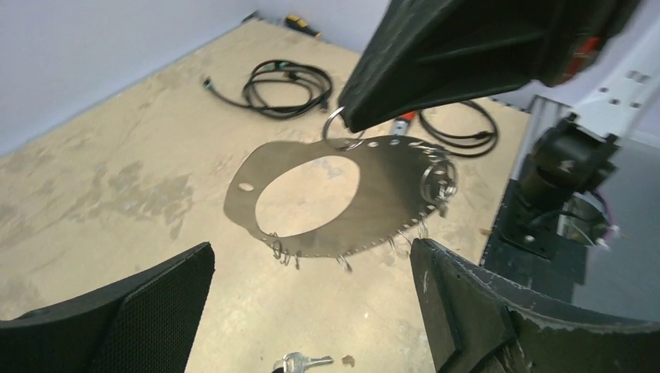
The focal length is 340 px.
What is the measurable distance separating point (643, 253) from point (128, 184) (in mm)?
749

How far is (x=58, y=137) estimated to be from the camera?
56.0 centimetres

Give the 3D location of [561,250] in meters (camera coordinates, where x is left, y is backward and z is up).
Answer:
(-0.310, -0.454, -0.084)

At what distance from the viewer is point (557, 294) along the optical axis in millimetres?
414

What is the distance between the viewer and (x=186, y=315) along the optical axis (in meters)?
0.114

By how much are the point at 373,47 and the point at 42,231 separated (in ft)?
1.741

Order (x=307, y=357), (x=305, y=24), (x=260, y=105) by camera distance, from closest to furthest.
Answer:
(x=307, y=357), (x=260, y=105), (x=305, y=24)

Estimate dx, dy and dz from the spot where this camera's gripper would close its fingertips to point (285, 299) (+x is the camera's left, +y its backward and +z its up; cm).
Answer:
(5.2, -25.3, -10.8)

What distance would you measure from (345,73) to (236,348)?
1.873 feet

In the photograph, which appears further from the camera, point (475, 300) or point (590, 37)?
point (590, 37)

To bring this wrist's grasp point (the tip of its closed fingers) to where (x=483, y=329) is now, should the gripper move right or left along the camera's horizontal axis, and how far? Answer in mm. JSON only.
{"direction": "right", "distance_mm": 45}

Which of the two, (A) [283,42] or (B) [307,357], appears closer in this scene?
(B) [307,357]

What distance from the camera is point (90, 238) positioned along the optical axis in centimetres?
44.1

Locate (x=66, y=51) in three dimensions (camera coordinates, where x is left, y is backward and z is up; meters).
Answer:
(0.463, -0.570, 0.238)

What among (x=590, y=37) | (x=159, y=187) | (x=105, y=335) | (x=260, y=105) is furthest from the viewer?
(x=260, y=105)

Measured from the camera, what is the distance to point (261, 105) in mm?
635

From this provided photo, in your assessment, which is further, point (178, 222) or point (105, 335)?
point (178, 222)

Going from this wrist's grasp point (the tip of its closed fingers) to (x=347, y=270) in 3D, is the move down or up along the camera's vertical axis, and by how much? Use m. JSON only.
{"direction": "down", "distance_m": 0.080}

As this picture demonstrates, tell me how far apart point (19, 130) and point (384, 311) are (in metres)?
0.658

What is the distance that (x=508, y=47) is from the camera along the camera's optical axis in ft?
0.436

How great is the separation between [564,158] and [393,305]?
0.272 metres

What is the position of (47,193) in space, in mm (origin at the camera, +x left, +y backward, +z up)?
(422, -485, -5)

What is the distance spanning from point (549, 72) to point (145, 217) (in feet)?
1.620

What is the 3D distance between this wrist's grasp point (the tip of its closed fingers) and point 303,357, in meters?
0.268

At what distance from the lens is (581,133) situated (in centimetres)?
38.8

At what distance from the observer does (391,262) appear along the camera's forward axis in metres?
0.440

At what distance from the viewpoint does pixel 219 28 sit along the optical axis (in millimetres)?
828
